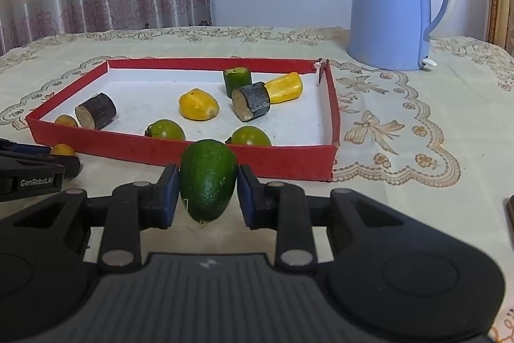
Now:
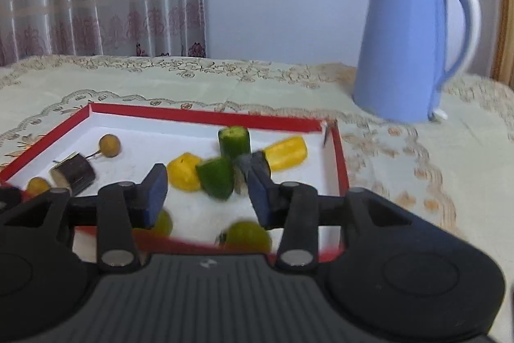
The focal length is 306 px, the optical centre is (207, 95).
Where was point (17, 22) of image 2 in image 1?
[29, 7]
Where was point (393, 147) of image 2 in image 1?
[384, 87]
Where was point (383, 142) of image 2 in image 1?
[374, 83]
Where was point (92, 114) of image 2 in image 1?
[110, 69]
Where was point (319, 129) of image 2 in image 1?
[314, 69]
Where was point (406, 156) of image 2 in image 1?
[396, 94]
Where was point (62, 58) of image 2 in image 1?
[75, 35]
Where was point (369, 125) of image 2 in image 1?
[362, 71]
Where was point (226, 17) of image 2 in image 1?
out of view
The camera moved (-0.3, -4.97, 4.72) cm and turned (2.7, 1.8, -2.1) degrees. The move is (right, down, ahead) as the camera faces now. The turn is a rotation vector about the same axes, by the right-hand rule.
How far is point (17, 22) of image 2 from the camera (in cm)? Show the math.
Match in image 1: (29, 7)
Lens distortion: too large to triangulate
Depth ≈ 91.5 cm
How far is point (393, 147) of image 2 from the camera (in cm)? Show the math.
Match in image 1: (384, 87)
Lens distortion: too large to triangulate
Depth ≈ 32.8 cm
